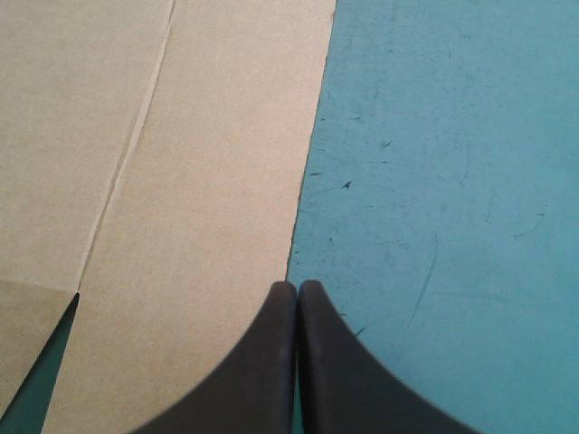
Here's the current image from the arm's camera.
Question: how far away is point 369,123 from the camera in this shot
Measure in centimeters.
Answer: 25.8

Question: Given point 38,287 and point 390,78, return the one closer to the camera.
Answer: point 38,287

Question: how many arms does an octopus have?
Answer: eight

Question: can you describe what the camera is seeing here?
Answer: the view looks down on a flat, scuffed blue-green surface with a sheet of plain brown cardboard covering the left side. the cardboard has a crease running along it and a slit near the lower left. a dark, pointed shape, probably part of the gripper, pokes in from the bottom edge.

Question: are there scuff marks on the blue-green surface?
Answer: yes, quite a few

Question: What is the depth value of the point located at 434,181? Measure in centimeters.
Answer: 24.7

Question: Tell me the distance between the point located at 434,181 and point 17,402. Measure in centimeters.
Answer: 23.7

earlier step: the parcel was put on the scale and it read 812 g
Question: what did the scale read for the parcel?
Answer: 812 g

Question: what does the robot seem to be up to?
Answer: hard to tell, maybe handling cardboard

